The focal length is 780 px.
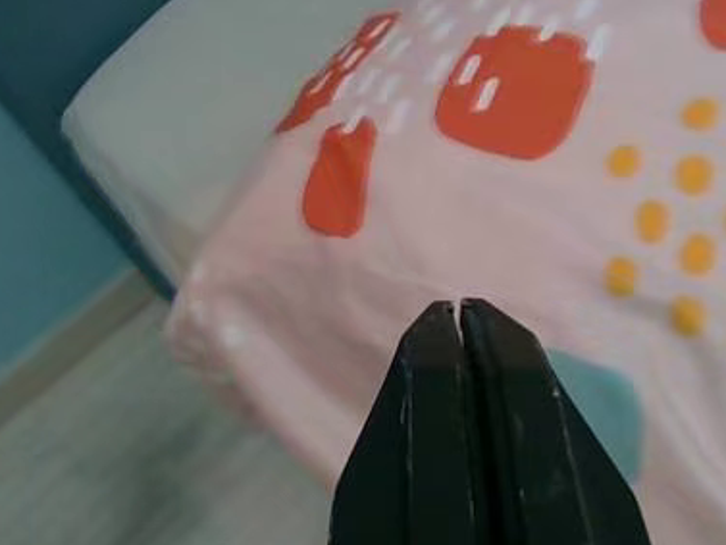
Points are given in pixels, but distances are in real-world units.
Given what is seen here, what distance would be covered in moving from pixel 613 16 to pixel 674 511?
208mm

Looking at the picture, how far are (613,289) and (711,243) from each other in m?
0.040

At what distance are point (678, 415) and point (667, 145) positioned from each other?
0.105m

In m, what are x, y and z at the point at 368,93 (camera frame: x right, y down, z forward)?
(0.002, -0.087, 0.373)

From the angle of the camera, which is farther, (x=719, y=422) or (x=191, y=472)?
(x=191, y=472)

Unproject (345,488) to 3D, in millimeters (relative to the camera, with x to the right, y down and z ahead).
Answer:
(-2, 21, 77)

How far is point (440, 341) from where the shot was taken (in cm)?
9.2

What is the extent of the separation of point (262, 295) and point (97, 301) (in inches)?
27.45

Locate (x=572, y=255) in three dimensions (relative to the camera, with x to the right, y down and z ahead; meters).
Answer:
(0.081, -0.007, 0.298)

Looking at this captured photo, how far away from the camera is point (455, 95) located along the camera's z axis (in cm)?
34.6

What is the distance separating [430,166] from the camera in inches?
13.19

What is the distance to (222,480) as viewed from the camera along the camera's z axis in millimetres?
910

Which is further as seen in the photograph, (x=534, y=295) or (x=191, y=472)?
(x=191, y=472)

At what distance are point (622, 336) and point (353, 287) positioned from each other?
0.119 meters

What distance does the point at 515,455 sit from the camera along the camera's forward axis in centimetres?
7.5

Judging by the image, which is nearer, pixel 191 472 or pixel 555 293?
pixel 555 293

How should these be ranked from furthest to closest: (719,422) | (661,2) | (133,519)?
(133,519) > (661,2) > (719,422)

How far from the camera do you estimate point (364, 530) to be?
0.072 m

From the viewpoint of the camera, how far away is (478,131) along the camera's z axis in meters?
0.332

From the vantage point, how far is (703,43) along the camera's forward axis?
31.9 cm

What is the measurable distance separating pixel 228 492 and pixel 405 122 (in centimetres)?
65.7

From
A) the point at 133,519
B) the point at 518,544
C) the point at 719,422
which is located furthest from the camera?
the point at 133,519

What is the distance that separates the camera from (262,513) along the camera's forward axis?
87.8cm
